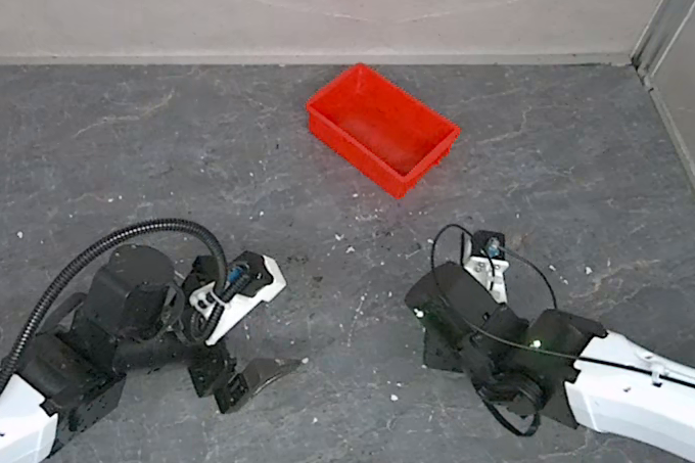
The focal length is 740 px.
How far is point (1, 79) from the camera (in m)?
1.219
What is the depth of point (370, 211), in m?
1.053
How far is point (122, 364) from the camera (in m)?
0.620
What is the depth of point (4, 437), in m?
0.528
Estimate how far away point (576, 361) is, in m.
0.576
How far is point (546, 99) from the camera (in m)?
1.196
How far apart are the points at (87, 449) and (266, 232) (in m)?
0.352
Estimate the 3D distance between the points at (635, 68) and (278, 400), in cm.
84.2
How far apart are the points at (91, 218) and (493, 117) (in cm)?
63.4
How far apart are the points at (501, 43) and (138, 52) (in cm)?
61.4
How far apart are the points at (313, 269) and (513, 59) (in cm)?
54.6
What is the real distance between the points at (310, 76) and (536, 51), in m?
0.394
